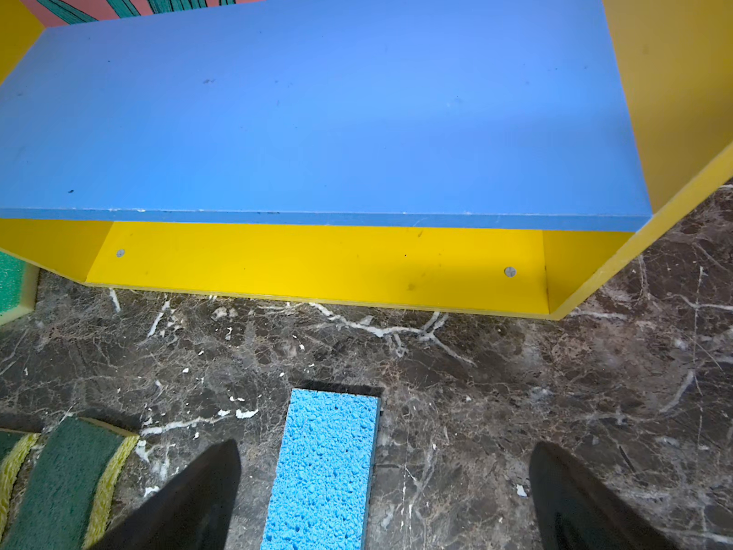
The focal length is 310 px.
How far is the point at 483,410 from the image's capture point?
0.243 meters

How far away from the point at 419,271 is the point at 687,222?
0.813 feet

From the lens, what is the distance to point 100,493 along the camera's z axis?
0.264 metres

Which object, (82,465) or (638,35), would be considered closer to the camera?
(638,35)

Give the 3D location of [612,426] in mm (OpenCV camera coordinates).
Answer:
(186, 107, 220)

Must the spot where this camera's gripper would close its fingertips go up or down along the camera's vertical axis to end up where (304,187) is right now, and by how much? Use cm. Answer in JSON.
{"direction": "up", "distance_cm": 10.0}

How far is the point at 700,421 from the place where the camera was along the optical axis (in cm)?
21.0

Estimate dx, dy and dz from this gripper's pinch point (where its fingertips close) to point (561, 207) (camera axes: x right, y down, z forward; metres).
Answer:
(0.089, -0.083, 0.050)

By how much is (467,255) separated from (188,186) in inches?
8.89

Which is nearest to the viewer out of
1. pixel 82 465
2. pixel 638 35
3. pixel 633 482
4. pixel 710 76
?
pixel 710 76

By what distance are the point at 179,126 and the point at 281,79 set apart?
7.7 centimetres

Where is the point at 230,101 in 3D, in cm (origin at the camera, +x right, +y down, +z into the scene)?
(-9.4, -11.3, 22.4)

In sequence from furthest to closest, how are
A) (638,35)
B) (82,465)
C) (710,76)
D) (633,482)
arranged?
(82,465) > (633,482) > (638,35) > (710,76)

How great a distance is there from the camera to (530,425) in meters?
0.232

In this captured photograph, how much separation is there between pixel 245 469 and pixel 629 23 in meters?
0.386

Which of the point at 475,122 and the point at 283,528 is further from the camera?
the point at 283,528

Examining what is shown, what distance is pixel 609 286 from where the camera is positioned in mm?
260

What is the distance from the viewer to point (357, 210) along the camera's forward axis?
166mm

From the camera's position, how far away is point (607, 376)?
9.21 inches

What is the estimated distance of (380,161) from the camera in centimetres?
17.6

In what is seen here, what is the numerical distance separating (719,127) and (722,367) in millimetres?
223

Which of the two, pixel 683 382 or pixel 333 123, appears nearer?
pixel 333 123

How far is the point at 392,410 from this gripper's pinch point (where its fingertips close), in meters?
0.175

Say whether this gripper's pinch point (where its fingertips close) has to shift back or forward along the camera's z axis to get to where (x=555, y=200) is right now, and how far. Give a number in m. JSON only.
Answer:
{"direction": "forward", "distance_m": 0.052}

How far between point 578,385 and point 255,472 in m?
0.275

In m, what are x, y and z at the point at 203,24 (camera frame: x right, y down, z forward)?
(-0.136, -0.196, 0.272)

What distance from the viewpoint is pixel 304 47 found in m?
0.233
